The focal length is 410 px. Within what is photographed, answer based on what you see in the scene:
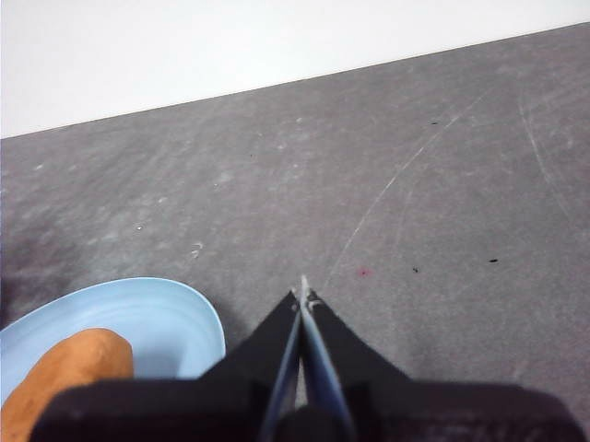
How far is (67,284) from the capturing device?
37.5 cm

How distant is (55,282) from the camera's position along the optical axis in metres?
0.381

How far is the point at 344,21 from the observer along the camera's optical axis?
70.0 cm

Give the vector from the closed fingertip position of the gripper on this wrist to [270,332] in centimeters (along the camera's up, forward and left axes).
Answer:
(-0.1, -3.7, 0.7)

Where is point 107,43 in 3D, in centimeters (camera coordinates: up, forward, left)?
(31.5, 74.6, 34.8)

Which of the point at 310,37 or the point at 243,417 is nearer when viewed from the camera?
the point at 243,417

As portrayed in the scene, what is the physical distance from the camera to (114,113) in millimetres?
818

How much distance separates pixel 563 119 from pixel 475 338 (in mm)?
306

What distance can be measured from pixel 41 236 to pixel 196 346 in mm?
293

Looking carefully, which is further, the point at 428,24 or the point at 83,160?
the point at 428,24

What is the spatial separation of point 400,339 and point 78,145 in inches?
26.06

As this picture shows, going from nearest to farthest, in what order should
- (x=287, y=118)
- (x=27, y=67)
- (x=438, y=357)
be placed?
1. (x=438, y=357)
2. (x=287, y=118)
3. (x=27, y=67)

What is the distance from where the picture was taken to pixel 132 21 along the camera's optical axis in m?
0.723

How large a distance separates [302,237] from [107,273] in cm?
18.0

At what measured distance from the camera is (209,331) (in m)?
0.275

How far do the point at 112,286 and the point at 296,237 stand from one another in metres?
0.150

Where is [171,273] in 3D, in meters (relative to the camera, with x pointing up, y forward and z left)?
(-0.047, 0.356, 0.111)

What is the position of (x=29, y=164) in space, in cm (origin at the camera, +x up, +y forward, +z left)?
(9.0, 67.7, 44.1)

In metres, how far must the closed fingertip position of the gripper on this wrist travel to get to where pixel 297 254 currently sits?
0.207

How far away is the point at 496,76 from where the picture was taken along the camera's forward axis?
0.561 metres

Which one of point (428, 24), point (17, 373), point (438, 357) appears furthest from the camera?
point (428, 24)

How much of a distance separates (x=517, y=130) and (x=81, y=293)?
1.415 ft

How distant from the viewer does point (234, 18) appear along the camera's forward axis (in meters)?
0.709

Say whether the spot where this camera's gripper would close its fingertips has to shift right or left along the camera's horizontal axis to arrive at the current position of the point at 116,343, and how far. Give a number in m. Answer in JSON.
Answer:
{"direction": "left", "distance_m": 0.104}

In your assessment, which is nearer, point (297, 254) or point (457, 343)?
point (457, 343)

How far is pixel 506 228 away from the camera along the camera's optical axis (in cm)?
31.2

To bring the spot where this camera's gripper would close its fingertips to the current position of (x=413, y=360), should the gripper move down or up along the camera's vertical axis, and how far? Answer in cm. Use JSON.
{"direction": "down", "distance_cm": 5.5}
